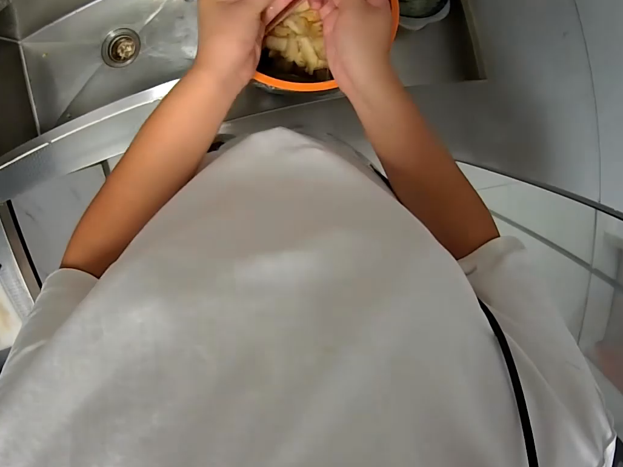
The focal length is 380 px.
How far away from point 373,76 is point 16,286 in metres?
0.906

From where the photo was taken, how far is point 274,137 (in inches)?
14.84

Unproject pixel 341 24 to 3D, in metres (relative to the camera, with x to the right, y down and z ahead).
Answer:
(0.034, -0.196, 0.311)

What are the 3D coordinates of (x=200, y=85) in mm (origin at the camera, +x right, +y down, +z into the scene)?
(-96, -135, 308)

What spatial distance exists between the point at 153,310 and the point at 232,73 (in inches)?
8.73

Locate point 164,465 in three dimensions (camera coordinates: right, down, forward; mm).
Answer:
(-72, 117, 151)

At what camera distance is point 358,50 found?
317mm

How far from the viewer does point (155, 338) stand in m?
0.204

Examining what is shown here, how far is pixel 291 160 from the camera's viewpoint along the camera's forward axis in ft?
1.155

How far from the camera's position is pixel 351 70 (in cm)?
33.5

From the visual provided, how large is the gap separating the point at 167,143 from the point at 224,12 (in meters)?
0.138

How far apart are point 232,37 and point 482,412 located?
0.349 metres

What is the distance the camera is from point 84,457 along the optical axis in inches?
5.73

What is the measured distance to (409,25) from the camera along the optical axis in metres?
0.590

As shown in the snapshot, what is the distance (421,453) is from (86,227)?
0.345m

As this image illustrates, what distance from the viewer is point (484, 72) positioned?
0.640 m

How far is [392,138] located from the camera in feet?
1.166
